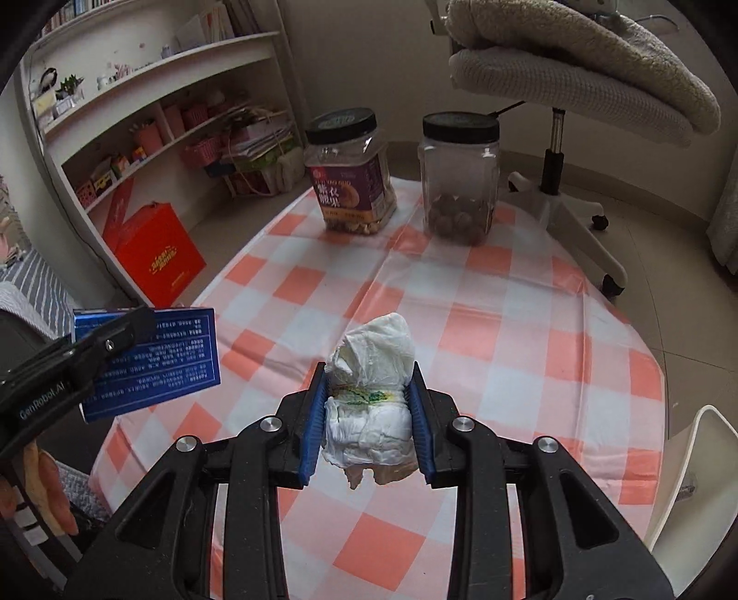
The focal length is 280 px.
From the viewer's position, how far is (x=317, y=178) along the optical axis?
356mm

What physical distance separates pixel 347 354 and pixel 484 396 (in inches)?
7.05

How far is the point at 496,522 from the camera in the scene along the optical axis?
40mm

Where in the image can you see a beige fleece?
(581, 51)

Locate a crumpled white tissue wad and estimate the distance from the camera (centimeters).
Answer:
(371,402), 9.8 centimeters

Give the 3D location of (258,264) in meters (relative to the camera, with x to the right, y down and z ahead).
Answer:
(-0.172, -0.058, 0.416)

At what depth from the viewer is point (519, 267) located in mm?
317

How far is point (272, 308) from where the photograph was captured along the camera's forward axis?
34.8 cm

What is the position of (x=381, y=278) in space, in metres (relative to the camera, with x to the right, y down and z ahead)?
(0.015, -0.029, 0.343)

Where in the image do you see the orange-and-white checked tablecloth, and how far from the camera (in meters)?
(498, 296), 0.298 meters

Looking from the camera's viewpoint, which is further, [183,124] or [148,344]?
[183,124]

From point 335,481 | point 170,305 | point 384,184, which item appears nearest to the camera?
point 335,481

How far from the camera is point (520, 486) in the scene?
6.3 centimetres

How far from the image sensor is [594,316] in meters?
0.247

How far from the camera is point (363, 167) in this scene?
12.72 inches

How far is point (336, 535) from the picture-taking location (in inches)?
6.79

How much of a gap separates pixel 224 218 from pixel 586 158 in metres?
1.625

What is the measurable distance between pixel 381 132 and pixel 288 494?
42.6 centimetres

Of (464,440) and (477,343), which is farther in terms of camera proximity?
(477,343)

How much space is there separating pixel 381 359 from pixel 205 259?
110.4cm
